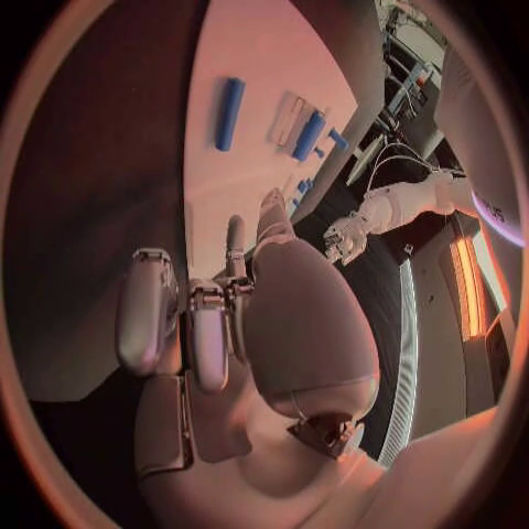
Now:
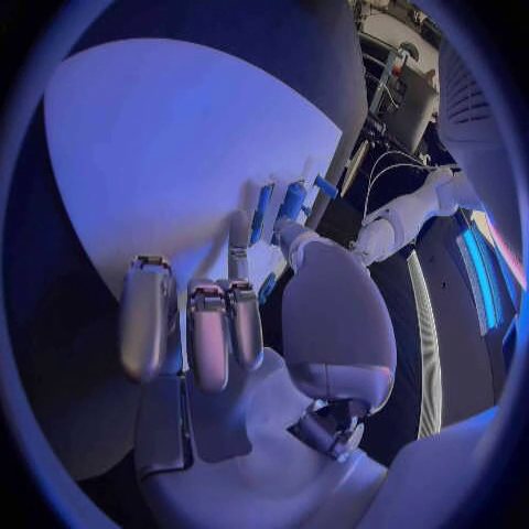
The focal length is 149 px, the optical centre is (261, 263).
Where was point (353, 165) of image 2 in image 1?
[363, 157]
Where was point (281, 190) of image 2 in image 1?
[309, 110]
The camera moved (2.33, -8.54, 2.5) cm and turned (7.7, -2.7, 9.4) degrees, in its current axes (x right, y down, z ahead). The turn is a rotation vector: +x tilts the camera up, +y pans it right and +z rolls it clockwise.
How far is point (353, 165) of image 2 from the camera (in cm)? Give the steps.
Same point in image 1: (363, 157)
Lens distortion: too large to triangulate
Depth: about 133.7 cm
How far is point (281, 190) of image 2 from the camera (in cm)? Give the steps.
Same point in image 1: (309, 110)
Lens distortion: too large to triangulate
Depth: about 13.7 cm
